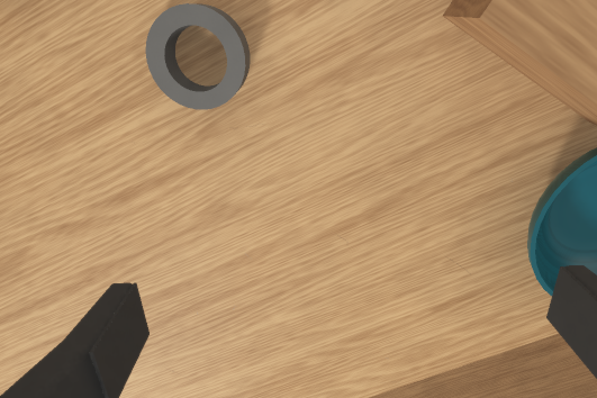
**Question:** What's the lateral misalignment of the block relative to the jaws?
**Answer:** right: 3.7 in

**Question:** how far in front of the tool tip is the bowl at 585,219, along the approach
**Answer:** 6.1 in

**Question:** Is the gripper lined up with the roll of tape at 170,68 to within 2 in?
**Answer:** nope

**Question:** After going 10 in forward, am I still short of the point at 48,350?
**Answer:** nope

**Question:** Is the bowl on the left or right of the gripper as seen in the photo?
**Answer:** right

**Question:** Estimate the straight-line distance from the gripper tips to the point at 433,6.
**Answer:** 7.3 in

